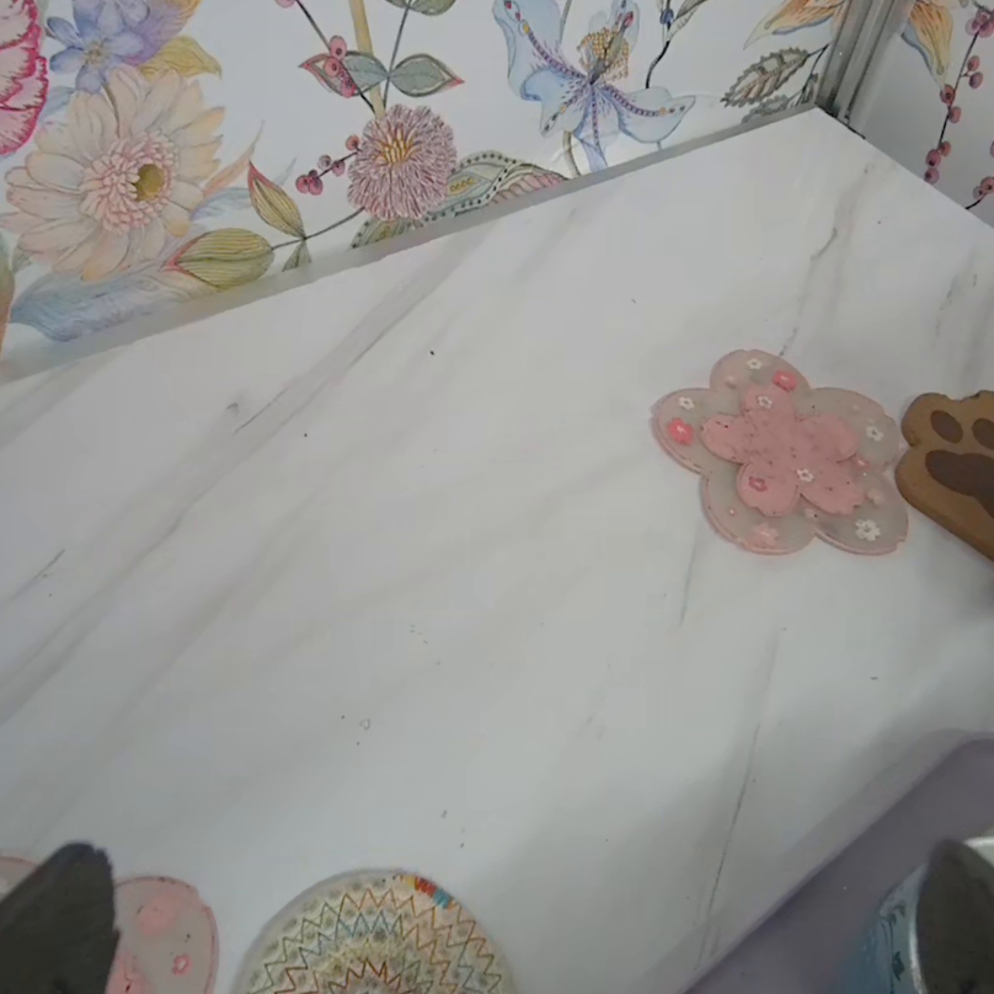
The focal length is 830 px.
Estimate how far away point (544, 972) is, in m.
0.33
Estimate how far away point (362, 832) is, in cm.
35.3
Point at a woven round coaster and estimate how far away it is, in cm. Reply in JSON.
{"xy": [374, 993], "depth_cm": 31.5}
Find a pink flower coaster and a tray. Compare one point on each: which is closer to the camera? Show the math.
Pink flower coaster: pixel (792, 450), depth: about 50.7 cm
Tray: pixel (989, 773), depth: about 38.4 cm
Compare the depths: 38.4 < 50.7
Closer: tray
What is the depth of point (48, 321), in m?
0.53
